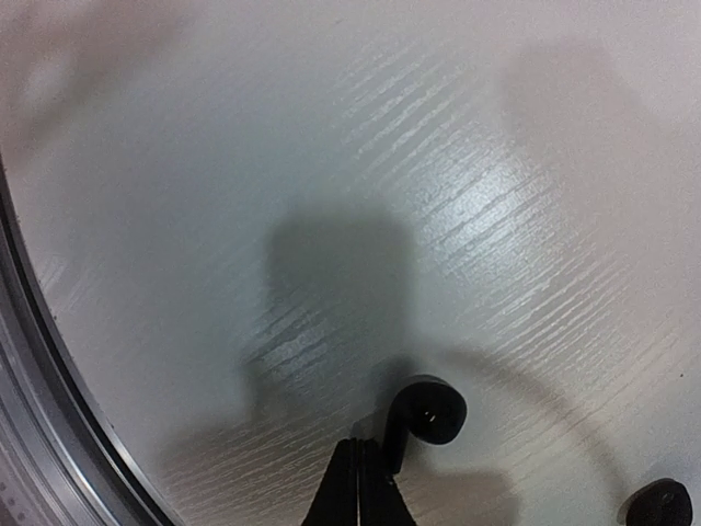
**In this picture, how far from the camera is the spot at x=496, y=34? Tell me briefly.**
Roughly 8.5 cm.

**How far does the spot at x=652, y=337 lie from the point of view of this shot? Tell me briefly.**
Close to 8.0 cm.

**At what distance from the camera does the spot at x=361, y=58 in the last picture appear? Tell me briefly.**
Approximately 9.1 cm.

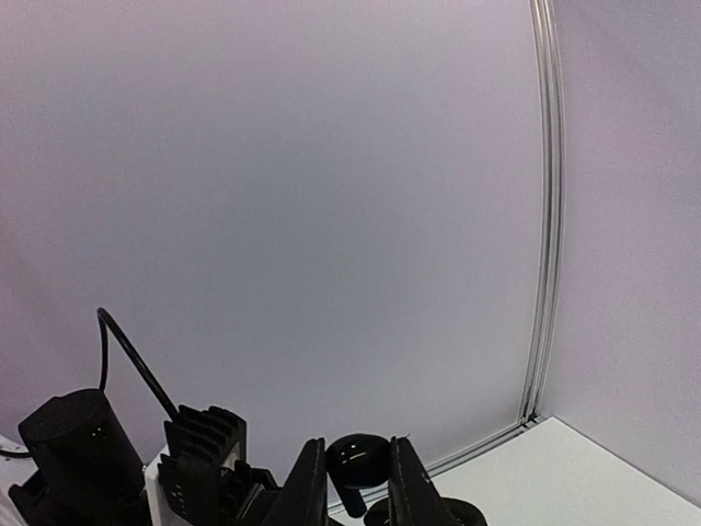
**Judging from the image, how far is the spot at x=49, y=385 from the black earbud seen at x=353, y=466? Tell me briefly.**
Estimated: 51.4 cm.

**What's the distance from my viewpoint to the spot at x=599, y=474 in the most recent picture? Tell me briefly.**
Roughly 49.0 cm from the viewpoint.

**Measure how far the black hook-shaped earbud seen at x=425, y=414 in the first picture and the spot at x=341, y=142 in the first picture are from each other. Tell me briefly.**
My estimate is 7.1 cm.

